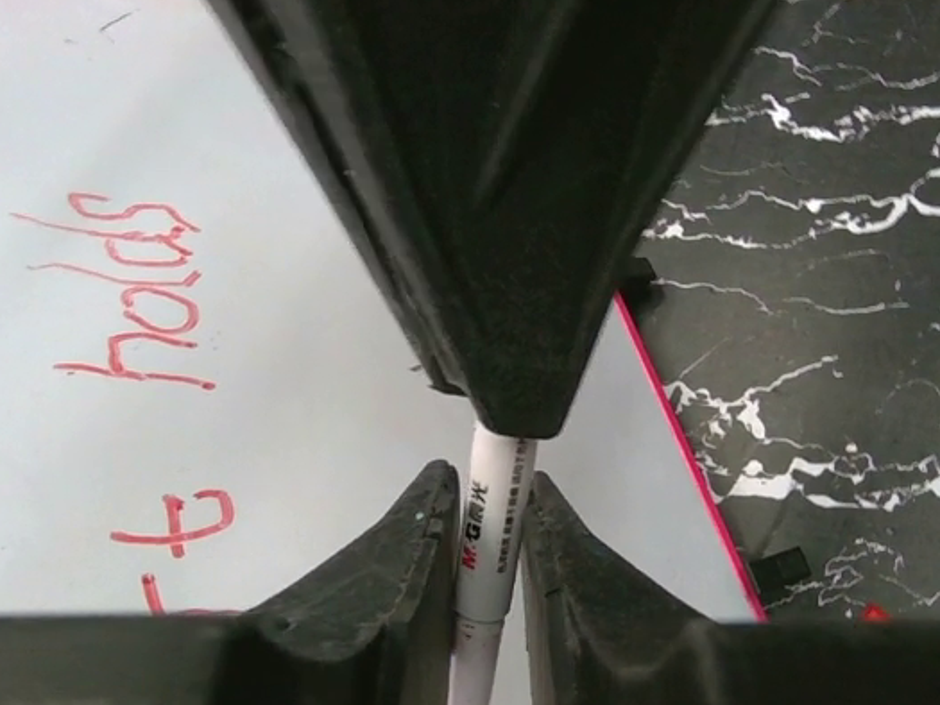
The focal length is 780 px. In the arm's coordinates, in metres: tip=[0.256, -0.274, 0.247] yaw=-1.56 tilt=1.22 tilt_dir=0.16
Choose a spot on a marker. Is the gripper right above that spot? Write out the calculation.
Marker: at (486, 564)
Spot straight below the gripper: (683, 575)
Error right in the image: about 0.008 m, after correcting for the viewing angle (in raw pixels, the point is left of the landing spot)
Error up in the image: about -0.017 m
Image right, in the arm's axes = (cos(yaw), sin(yaw)) = (cos(-1.56), sin(-1.56)) = (0.011, -1.000)
Image up, in the arm's axes = (-sin(yaw), cos(yaw)) = (1.000, 0.011)
Move = error right * image right + error up * image up = 0.008 * (0.011, -1.000) + (-0.017) * (1.000, 0.011) = (-0.017, -0.008) m
Target = tip + move = (0.256, -0.274) + (-0.017, -0.008) = (0.239, -0.282) m
Length of the move = sqrt((-0.017)^2 + (-0.008)^2) = 0.019 m
Lined up (within 0.02 m)? 0.019 < 0.02, so yes
